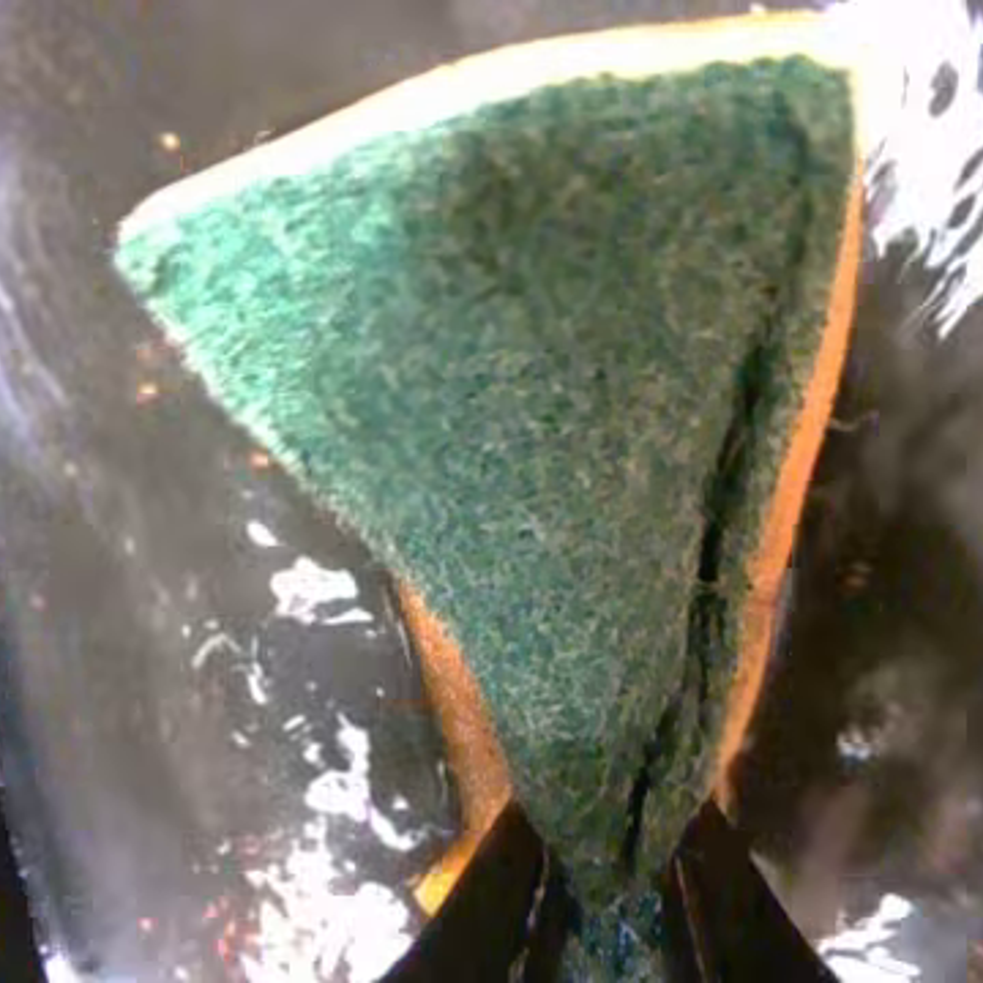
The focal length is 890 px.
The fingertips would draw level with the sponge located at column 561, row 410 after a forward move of 0.6 cm.
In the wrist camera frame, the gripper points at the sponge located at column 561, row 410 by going up.
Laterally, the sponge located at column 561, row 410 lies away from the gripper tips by 0.4 cm left.
